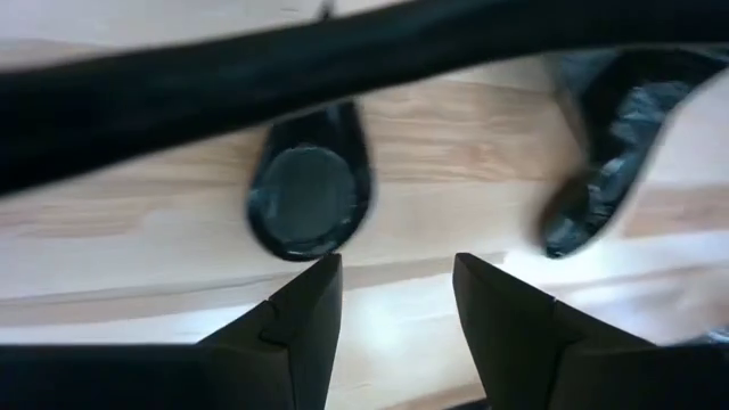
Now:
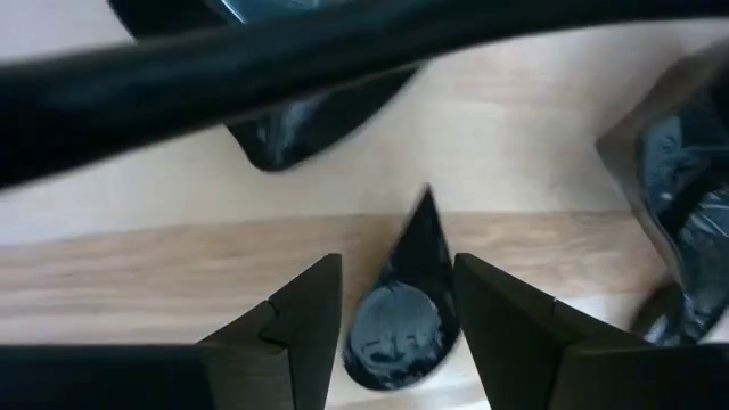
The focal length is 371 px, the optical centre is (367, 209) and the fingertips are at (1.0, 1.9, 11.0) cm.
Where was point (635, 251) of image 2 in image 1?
[551, 137]
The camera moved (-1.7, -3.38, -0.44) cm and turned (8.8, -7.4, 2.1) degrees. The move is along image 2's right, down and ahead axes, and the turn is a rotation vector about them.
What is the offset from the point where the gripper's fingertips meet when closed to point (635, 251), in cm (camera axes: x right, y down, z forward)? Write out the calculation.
Match in image 1: (551, 137)
Lens distortion: small
Corrected for the turn = (551, 137) rotated by (-8.8, 7.4, -2.1) degrees = (609, 184)
Disparity in y = 184 - 251 = -67 px
Pixels from centre = 184 - 209 = -25 px
Depth = (focal length * move down - pixels from centre * move ahead) / disparity = (371 * (-3.38) - (-25) * (-0.44)) / (-67) = (-1253.98 - 11) / (-67) = -1264.98 / (-67) = 18.9 cm
Right of the camera: about 13.9 cm
Down from the camera: about 2.2 cm
From the fingertips = (right, down, depth) - fingertips = (13.9, 2.2, 18.9) - (1.0, 1.9, 11.0) = (12.9, 0.3, 7.9) cm
Would closing now pinch that exact spot? no
